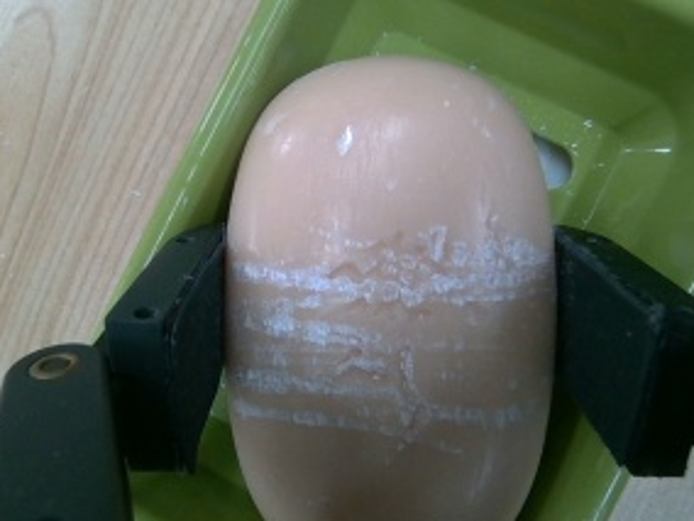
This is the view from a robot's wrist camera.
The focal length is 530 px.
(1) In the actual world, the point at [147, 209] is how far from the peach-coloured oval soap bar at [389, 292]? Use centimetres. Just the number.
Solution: 8.2
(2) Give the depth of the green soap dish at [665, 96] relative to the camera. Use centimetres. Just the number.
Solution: 11.0
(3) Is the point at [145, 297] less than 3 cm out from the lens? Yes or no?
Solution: no
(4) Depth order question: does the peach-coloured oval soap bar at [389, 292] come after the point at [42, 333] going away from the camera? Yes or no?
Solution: no
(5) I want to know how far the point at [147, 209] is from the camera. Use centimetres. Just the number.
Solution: 13.2
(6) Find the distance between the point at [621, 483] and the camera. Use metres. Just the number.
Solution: 0.089
